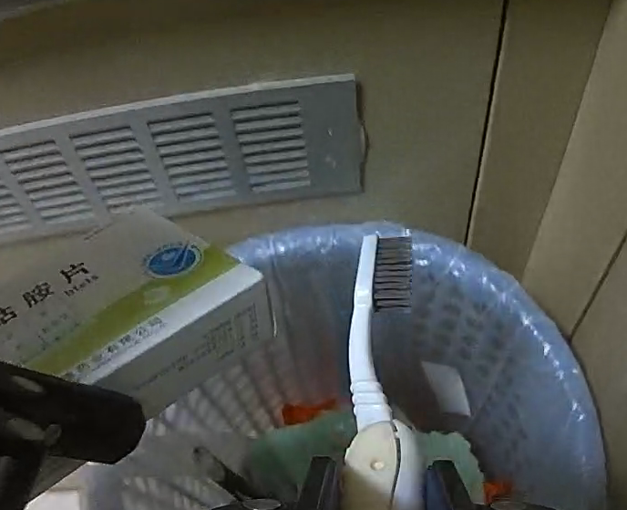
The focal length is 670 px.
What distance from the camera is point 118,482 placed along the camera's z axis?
309mm

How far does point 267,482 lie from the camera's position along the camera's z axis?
40.2 cm

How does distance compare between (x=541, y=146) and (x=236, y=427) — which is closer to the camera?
(x=541, y=146)

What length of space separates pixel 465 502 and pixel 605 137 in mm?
211

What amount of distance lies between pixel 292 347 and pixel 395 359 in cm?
6.3

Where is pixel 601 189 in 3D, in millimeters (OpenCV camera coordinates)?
(125, -30, 279)

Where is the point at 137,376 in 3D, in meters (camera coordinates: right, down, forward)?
(-0.046, 0.031, 0.173)

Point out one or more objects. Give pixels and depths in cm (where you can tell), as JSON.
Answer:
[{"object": "grey vent grille", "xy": [151, 171], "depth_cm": 31.8}, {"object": "toothbrush", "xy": [362, 348]}, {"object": "waste bin", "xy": [557, 339], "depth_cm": 31.1}]

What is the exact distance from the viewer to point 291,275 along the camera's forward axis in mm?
366

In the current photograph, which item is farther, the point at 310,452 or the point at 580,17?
the point at 310,452

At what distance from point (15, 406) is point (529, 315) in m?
0.26

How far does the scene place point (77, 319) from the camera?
7.28 inches

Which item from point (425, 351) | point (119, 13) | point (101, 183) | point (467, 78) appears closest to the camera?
point (119, 13)

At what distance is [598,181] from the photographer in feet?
0.92

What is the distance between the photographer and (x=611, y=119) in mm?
258

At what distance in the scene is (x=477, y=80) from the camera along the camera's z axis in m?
0.28

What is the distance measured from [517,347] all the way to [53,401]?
250 mm

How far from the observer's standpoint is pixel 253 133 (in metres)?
0.30
